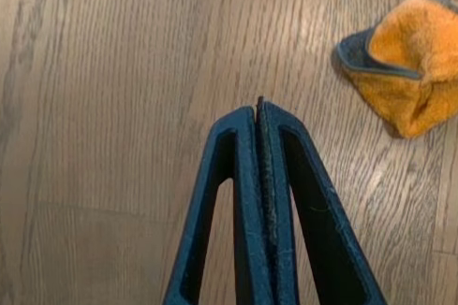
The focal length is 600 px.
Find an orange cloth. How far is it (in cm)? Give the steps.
Position in the image: (440, 59)
Edge pixels: (391, 12), (457, 112)
Apparent span = sqrt((457 - 391)^2 + (112 - 12)^2) = 120 px
True span: about 11.0 cm
Distance from the camera = focal length * true span / apparent span = 600 * 11.0 / 120 = 55.0 cm
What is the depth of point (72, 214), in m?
0.581
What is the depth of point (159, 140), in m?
0.583
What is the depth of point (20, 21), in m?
0.596
